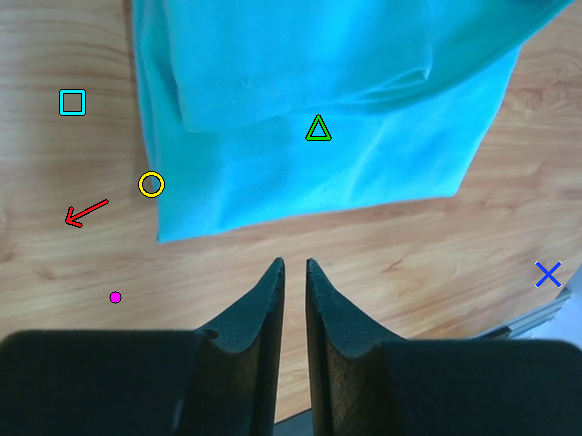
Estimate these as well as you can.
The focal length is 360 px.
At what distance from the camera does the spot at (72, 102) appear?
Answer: Looking through the camera, the spot at (72, 102) is about 14.0 cm away.
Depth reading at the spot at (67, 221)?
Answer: The camera is separated from the spot at (67, 221) by 16.5 cm.
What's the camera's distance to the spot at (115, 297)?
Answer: The depth of the spot at (115, 297) is 20.0 cm.
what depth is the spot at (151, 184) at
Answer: The spot at (151, 184) is at a depth of 17.4 cm.
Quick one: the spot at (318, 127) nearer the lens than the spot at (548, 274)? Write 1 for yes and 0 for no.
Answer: 1
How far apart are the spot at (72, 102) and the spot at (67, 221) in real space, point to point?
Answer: Measured point to point, the spot at (72, 102) and the spot at (67, 221) are 5.6 cm apart.
